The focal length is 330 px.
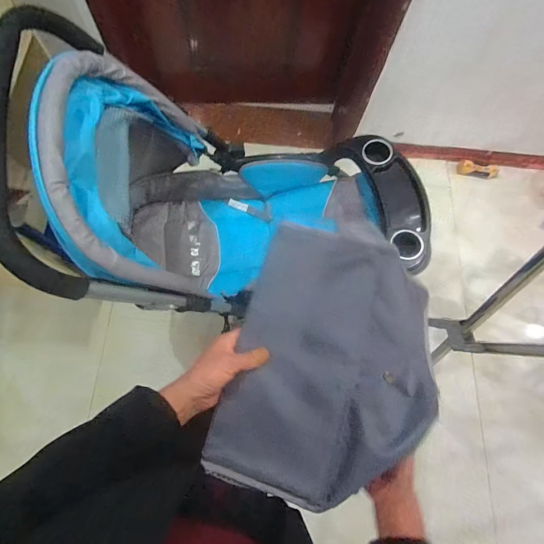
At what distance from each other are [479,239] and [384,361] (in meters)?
1.477

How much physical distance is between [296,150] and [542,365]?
1.352 metres

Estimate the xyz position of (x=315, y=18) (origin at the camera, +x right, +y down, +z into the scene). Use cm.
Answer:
(21.4, -126.2, 164.6)

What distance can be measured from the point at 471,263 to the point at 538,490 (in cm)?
94.5

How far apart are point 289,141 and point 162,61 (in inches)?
28.64

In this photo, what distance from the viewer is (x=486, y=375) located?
1.381 m

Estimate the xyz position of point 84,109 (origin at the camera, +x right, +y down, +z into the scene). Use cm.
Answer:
(-31.5, -27.3, 55.6)

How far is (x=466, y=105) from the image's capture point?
1.528 m

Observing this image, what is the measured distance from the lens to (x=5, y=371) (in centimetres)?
132.6

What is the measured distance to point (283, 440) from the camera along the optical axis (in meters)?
0.412

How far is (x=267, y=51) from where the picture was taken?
5.796 ft

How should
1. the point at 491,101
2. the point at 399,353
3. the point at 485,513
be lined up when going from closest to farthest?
the point at 399,353 < the point at 485,513 < the point at 491,101

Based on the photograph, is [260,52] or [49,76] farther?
[260,52]

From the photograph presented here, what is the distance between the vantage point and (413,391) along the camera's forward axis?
0.426m

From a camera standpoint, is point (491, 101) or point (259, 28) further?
point (259, 28)

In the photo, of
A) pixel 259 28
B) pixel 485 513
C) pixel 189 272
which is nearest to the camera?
pixel 189 272

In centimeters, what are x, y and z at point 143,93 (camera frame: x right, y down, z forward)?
(-26.7, -37.1, 68.6)

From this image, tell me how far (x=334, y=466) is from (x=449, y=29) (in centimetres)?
169.7

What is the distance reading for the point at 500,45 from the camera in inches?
54.21

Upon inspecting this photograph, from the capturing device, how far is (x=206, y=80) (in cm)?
181.5

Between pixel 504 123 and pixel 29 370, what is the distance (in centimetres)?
237.1

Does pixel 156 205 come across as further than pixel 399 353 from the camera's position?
Yes

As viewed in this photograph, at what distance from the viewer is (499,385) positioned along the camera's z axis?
54.42 inches
